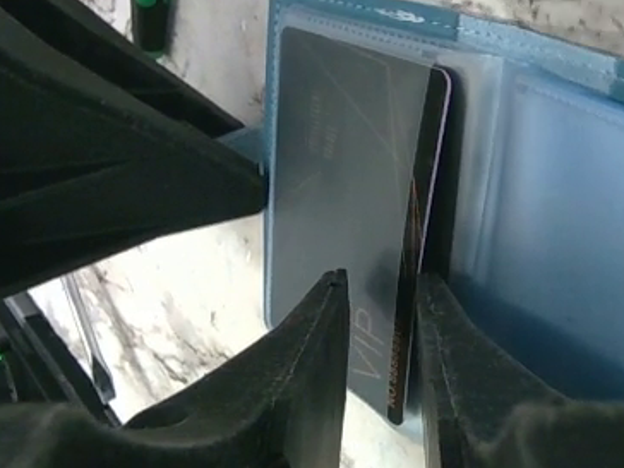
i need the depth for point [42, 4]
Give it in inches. 6.4 inches
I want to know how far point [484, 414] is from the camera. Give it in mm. 74 millimeters
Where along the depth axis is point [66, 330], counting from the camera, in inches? 16.1 inches
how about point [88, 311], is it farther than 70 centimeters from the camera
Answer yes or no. no
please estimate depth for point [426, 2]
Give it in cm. 14.0 centimeters
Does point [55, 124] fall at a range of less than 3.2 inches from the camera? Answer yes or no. no
